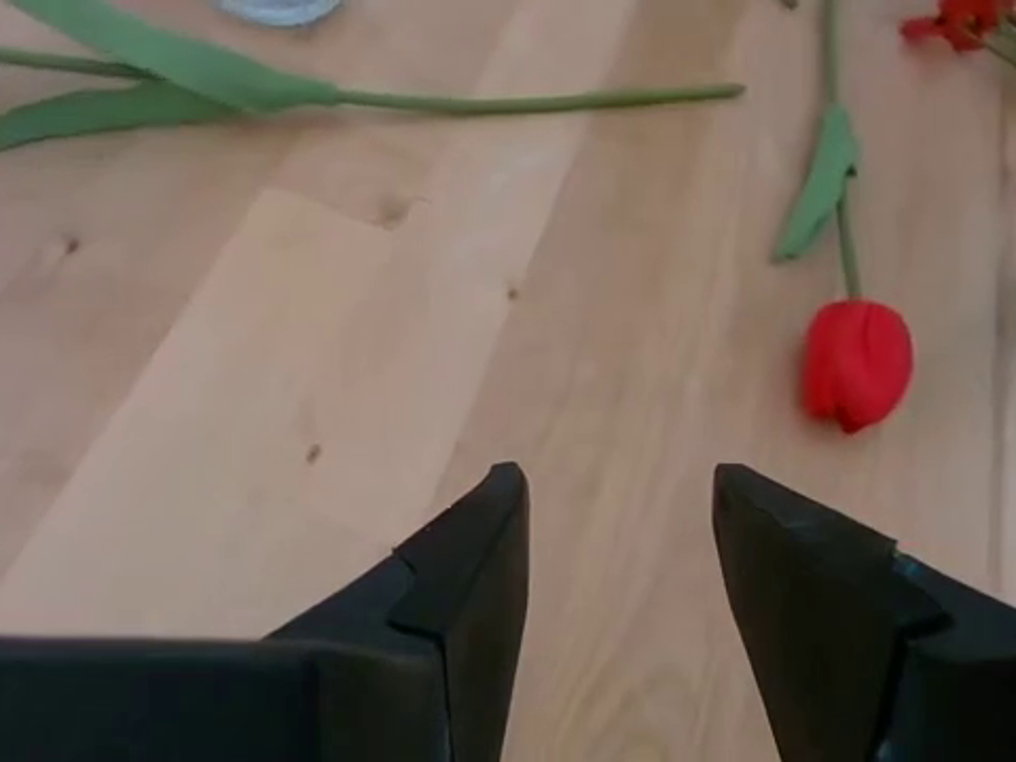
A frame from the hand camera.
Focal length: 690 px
Q: width of the red tulip at pixel (860, 348) (centimetres)? Tell me briefly.
A: Approximately 3.6 cm.
Q: What depth would a depth sensor at the camera report for the red tulip at pixel (860, 348) (centimetres)? Answer in a sentence.
A: It's 23.0 cm away.
